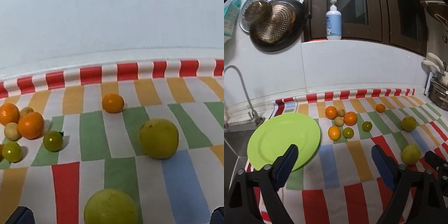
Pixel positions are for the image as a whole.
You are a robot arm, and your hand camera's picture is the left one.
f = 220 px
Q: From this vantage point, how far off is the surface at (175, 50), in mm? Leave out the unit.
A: 467
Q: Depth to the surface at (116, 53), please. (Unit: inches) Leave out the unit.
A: 18.2
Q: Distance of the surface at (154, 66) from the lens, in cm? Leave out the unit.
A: 45.8
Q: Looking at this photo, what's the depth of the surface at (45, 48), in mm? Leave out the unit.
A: 443
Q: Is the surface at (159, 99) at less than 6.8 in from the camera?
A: no
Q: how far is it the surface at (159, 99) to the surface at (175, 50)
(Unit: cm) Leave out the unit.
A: 14.4
